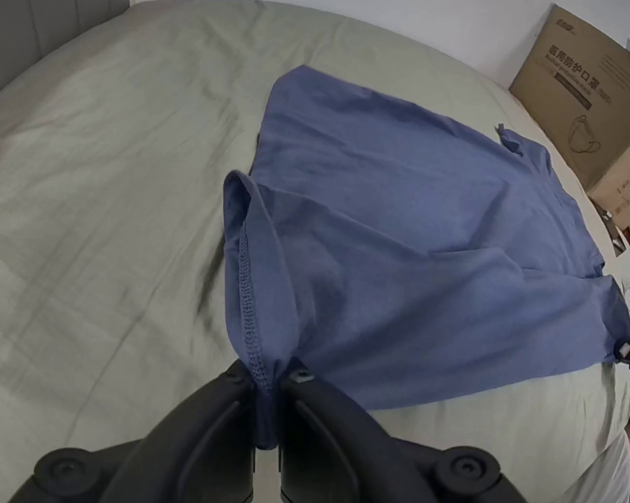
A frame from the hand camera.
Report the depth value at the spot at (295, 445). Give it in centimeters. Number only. 7.4
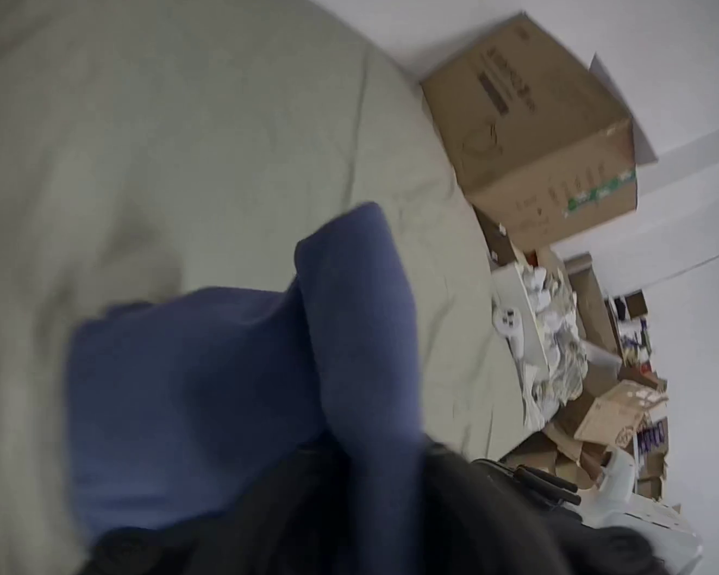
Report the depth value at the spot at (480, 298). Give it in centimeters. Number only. 57.8
